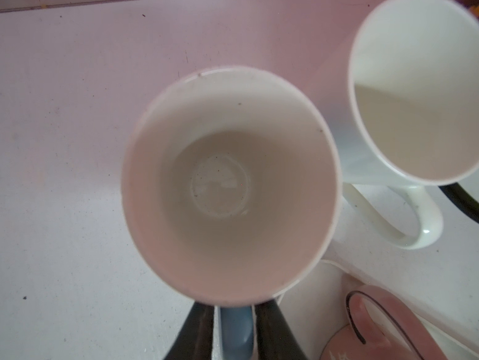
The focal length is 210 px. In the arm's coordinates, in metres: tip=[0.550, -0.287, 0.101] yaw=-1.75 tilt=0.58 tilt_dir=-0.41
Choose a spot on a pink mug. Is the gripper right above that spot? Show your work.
Pink mug: at (360, 345)
Going straight down, the gripper lands at: (232, 296)
Offset right in the picture ≈ 0.114 m
Offset up in the picture ≈ -0.069 m
Picture right, in the arm's axes = (cos(yaw), sin(yaw)) = (cos(-1.75), sin(-1.75)) = (-0.178, -0.984)
Picture up, in the arm's axes = (-sin(yaw), cos(yaw)) = (0.984, -0.178)
Move = offset right * picture right + offset up * picture up = 0.114 * (-0.178, -0.984) + (-0.069) * (0.984, -0.178) = (-0.088, -0.100) m
Target = tip + move = (0.550, -0.287) + (-0.088, -0.100) = (0.462, -0.387) m
Length of the move = sqrt((-0.088)^2 + (-0.100)^2) = 0.133 m
Lined up (within 0.02 m)? 0.133 >= 0.02, so no
